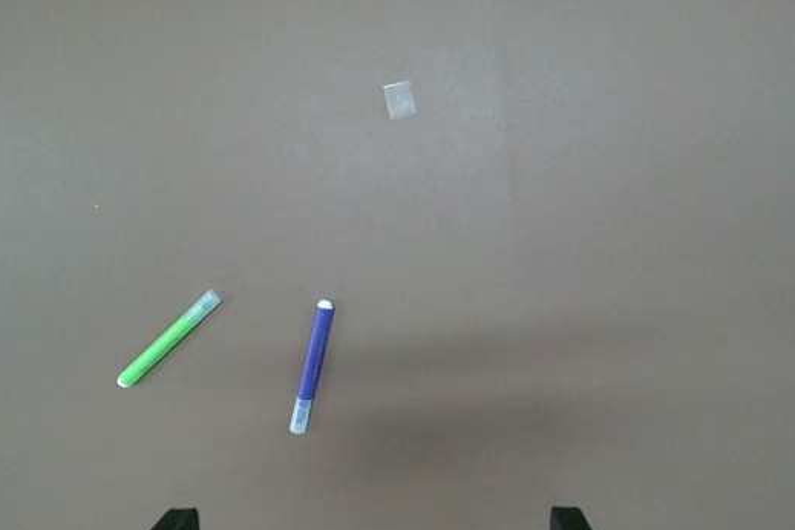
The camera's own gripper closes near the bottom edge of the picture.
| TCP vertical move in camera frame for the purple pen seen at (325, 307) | up |
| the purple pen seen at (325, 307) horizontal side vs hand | left |
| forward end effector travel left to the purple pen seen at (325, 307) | 39.5 centimeters |
